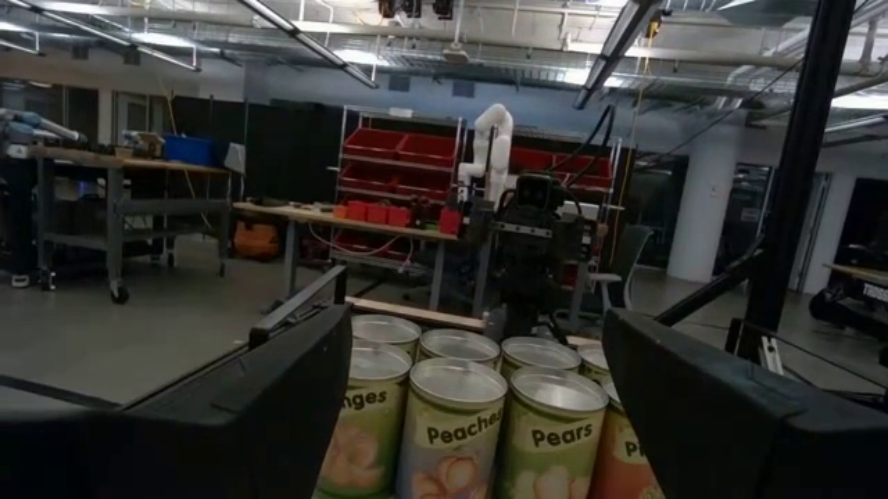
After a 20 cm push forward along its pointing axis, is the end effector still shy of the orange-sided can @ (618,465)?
No.
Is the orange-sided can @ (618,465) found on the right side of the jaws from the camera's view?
Yes.
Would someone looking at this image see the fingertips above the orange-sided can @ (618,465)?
Yes.
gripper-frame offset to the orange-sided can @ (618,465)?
10.8 cm right, 18.9 cm down, 14.5 cm forward.
